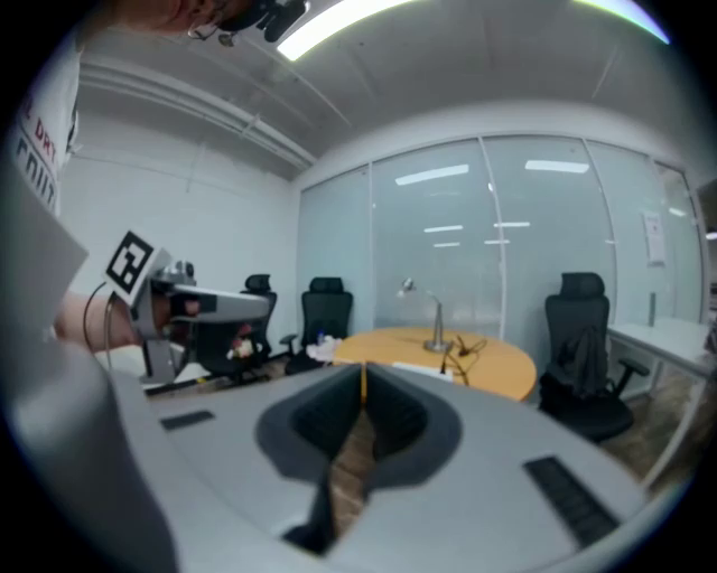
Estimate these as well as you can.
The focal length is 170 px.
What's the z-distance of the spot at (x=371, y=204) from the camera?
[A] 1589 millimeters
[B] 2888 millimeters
[A] 1589 millimeters
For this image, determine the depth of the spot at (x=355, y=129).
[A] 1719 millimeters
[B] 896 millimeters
[A] 1719 millimeters
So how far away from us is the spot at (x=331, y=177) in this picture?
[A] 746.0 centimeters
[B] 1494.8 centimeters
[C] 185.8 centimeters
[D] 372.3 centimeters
[C] 185.8 centimeters
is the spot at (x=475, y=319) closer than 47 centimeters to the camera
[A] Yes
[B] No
[B] No
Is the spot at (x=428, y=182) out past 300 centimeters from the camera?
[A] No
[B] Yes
[A] No
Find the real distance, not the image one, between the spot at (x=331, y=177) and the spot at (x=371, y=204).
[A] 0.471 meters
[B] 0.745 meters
[B] 0.745 meters
